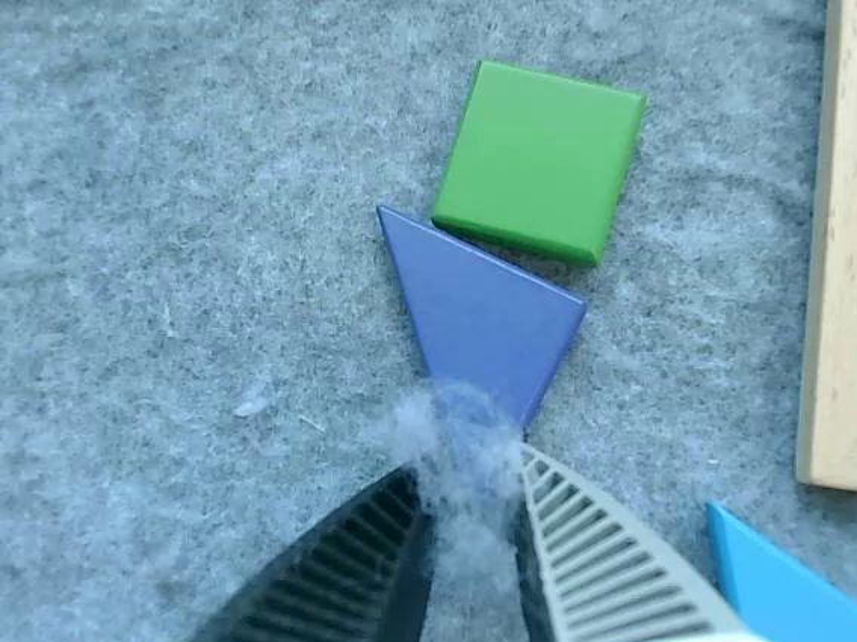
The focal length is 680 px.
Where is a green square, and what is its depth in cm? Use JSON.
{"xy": [543, 157], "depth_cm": 13.3}
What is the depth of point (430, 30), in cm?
14.9
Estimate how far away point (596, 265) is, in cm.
13.9
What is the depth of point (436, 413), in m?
0.122
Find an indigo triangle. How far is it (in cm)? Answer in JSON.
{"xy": [484, 317], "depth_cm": 13.0}
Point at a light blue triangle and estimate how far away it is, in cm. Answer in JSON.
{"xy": [809, 611], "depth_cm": 11.7}
